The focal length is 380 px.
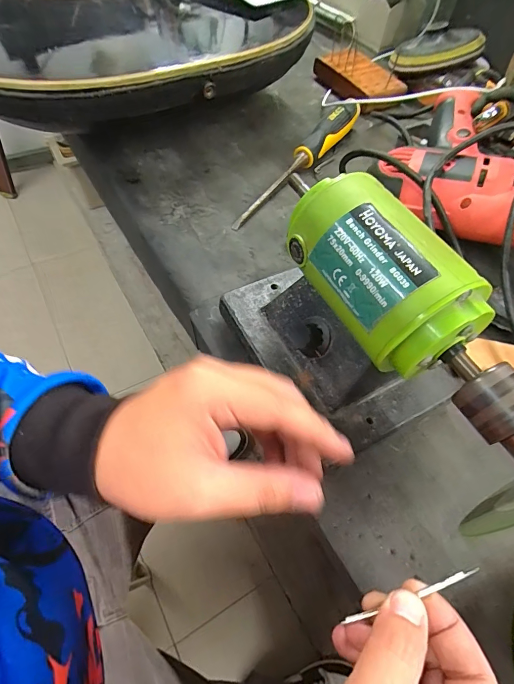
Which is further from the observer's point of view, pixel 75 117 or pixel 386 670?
pixel 75 117

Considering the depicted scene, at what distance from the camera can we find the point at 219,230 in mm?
374

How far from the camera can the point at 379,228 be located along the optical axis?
20.2 centimetres

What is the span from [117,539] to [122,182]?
1.307ft

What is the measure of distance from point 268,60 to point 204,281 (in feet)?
0.74

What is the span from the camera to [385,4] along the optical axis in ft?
1.84

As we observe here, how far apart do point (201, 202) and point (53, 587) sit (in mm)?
357

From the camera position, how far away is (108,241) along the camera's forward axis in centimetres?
136.1

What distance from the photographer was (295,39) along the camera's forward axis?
1.212ft

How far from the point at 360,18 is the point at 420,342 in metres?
0.66

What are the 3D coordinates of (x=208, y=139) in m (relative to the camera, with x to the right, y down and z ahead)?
(-0.057, -0.241, 0.448)

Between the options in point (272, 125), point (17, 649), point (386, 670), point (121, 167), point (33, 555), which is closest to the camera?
point (386, 670)

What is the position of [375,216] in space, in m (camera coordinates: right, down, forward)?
(0.064, -0.068, 0.204)

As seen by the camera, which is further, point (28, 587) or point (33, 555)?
point (33, 555)

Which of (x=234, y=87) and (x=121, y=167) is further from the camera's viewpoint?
(x=121, y=167)

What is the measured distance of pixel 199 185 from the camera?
41.0 centimetres

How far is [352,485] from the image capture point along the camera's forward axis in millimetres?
253

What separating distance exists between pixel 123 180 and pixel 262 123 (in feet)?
0.67

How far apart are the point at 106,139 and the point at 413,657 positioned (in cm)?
48.8

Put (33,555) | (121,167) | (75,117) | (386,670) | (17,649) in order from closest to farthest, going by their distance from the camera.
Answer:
(386,670) → (17,649) → (33,555) → (75,117) → (121,167)

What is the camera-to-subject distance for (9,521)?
0.991 ft

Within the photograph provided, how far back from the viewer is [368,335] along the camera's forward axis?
205 mm

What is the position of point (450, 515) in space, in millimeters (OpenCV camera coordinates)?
(126, 113, 245)
